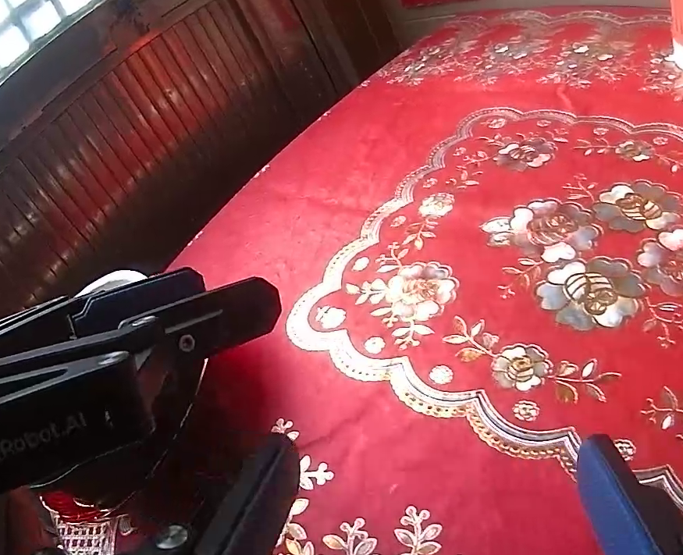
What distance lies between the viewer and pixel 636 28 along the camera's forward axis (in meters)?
0.428

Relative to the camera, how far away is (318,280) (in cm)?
35.3

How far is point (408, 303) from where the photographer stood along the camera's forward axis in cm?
29.5

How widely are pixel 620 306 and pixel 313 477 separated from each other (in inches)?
7.47

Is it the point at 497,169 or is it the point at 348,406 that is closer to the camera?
the point at 348,406

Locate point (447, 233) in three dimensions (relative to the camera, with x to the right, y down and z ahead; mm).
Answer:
(72, -31, 322)

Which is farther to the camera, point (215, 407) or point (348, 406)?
point (215, 407)

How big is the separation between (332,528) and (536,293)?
169 millimetres

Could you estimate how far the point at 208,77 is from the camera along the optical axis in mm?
679

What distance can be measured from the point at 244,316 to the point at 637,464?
0.171 meters

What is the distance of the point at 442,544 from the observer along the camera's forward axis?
0.188 metres

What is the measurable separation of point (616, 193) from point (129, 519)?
0.403 m

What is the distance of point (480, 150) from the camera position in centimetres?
37.5

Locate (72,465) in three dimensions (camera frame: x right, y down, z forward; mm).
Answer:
(-62, 39, 89)

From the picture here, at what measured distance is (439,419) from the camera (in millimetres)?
232

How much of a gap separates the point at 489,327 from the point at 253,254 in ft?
0.777

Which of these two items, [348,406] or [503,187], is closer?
[348,406]

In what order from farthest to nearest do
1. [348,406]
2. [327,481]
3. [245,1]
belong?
1. [245,1]
2. [348,406]
3. [327,481]

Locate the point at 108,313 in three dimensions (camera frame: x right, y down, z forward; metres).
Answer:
(-0.097, 0.013, 0.181)

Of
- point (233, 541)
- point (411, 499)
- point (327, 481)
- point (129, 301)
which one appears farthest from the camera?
point (327, 481)

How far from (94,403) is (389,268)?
251 millimetres

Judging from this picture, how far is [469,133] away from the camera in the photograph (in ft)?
1.315

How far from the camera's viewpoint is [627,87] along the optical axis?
352mm
